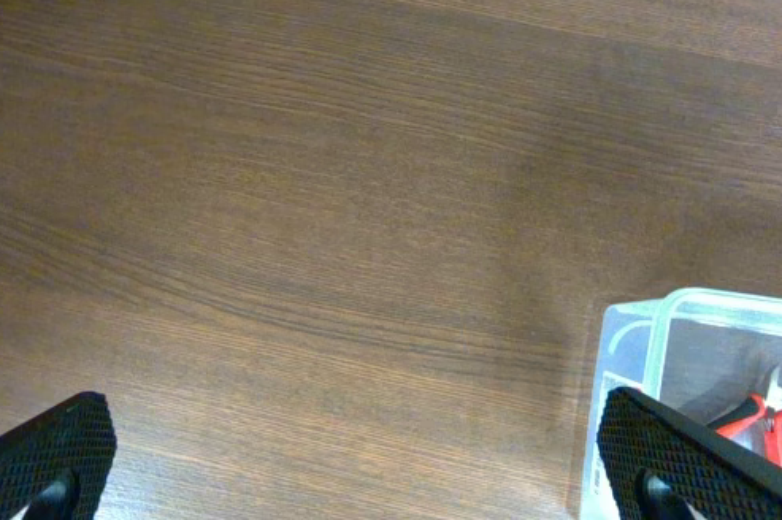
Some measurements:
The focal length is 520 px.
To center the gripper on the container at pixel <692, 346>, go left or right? right
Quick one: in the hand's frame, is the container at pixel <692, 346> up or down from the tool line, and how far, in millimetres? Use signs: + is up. -163
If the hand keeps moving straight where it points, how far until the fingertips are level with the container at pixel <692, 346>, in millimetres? 227
